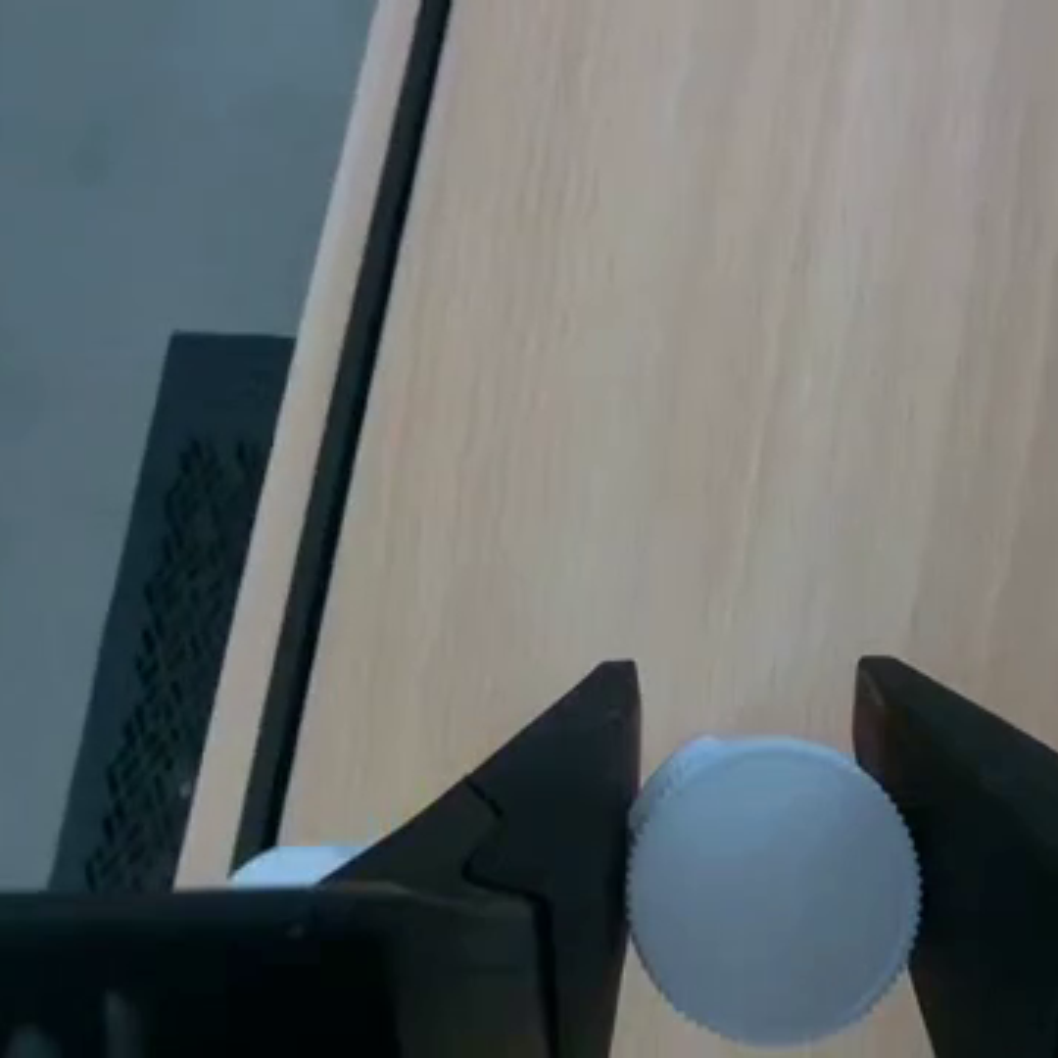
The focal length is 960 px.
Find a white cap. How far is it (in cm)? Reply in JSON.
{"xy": [771, 839], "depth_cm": 8.1}
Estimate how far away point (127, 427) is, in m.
1.27
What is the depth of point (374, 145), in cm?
24.2
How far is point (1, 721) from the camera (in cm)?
122.9
